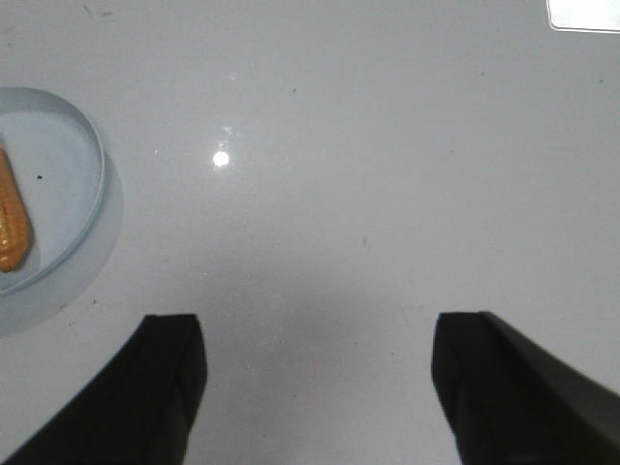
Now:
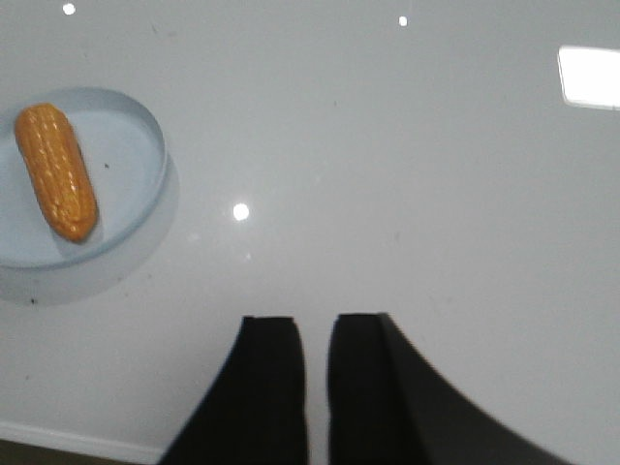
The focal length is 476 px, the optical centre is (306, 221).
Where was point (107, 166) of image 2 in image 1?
[40, 177]
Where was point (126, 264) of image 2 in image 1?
[68, 292]
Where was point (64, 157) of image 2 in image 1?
out of view
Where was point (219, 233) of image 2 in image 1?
[170, 249]
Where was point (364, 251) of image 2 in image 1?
[329, 260]
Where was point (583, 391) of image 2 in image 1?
hidden
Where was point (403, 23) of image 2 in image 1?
out of view
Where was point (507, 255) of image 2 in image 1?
[481, 255]
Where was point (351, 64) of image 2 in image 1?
[308, 40]
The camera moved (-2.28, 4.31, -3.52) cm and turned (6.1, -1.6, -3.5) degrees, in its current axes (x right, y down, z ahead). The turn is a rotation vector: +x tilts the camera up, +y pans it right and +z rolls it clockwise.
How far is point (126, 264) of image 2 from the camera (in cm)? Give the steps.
Match in image 1: (68, 292)
Lens distortion: small
Without the rotation = (68, 292) rotated by (-6.1, 1.6, 3.5) degrees = (74, 329)
Parallax in y = 329 - 264 = 65 px
Pixels from centre = 329 - 221 = 108 px
Depth = (focal length * move down - pixels from centre * move ahead) / parallax = (476 * 4.31 - 108 * (-3.52)) / 65 = (2051.56 - (-380.16)) / 65 = 2431.72 / 65 = 37.4 cm
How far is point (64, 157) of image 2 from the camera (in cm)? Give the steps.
Match in image 1: out of view, so can't triangulate
Estimated depth ≈ 39.4 cm
